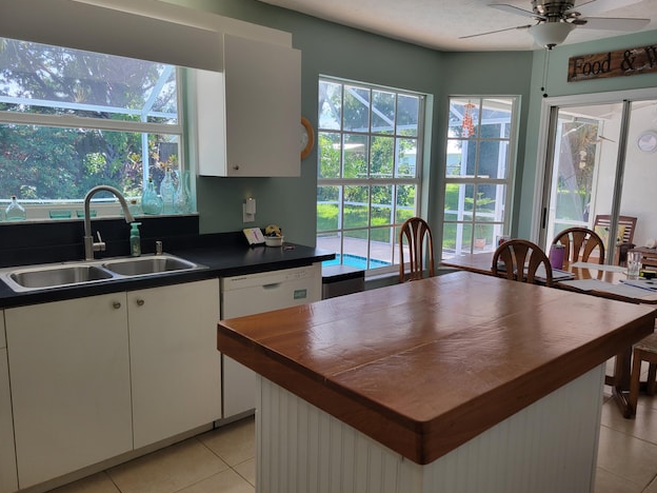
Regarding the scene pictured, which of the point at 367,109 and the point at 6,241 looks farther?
the point at 367,109

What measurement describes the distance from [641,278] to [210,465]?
8.92 feet

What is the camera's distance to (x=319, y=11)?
3319mm

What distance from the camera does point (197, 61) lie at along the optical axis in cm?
261

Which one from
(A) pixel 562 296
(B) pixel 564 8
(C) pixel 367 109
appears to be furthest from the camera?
(C) pixel 367 109

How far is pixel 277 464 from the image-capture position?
134 centimetres

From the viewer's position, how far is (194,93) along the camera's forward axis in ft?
9.56

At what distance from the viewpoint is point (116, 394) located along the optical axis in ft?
7.07

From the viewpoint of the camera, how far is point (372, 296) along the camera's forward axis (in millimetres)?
1718

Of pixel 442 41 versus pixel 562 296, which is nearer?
pixel 562 296

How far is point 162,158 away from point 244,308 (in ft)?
3.62

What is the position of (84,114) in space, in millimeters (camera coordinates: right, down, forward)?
(-1309, -710, 2598)

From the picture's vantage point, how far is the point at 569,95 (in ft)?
14.2

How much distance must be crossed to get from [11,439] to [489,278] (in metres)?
2.04

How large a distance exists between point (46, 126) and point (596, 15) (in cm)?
364

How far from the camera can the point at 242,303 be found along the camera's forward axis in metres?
2.54

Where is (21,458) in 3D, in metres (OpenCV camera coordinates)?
(-1.23, 0.85, 1.94)

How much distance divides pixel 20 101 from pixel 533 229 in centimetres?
422

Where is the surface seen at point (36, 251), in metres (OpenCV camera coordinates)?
(-1.45, 0.02, 2.41)

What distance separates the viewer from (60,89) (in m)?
2.51

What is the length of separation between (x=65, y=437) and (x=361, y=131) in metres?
3.06

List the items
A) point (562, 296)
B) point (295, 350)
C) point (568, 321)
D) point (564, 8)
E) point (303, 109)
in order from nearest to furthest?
point (295, 350)
point (568, 321)
point (562, 296)
point (564, 8)
point (303, 109)

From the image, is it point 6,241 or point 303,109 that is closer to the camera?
point 6,241
